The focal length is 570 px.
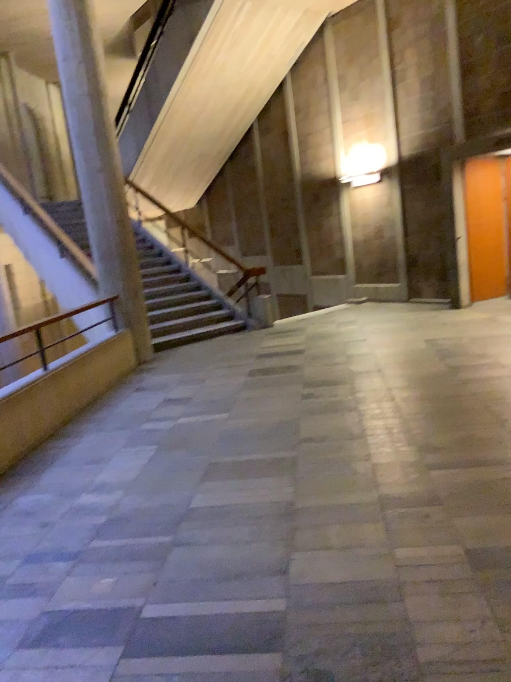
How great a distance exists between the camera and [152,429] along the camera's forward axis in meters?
4.44

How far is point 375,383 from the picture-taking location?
4809 millimetres

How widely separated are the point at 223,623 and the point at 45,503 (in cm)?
170

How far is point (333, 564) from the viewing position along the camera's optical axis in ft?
7.91

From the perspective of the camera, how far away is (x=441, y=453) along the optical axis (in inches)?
132

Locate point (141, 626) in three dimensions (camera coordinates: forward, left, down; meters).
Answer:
(2.19, 0.44, 1.13)

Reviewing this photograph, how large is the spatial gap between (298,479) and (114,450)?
1527mm

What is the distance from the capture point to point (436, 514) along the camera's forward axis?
269 centimetres

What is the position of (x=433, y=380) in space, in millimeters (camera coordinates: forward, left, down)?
(4699, -1491, 394)

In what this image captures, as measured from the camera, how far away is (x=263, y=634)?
6.74 ft

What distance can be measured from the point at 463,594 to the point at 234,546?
3.38 feet

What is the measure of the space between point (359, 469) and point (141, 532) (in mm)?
1278

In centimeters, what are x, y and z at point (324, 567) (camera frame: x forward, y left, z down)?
(240, -30, 99)

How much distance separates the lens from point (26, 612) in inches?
93.0

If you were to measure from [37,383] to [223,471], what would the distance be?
2014mm

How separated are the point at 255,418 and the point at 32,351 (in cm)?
203

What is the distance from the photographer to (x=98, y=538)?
9.51 feet

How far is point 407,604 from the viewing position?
2102mm
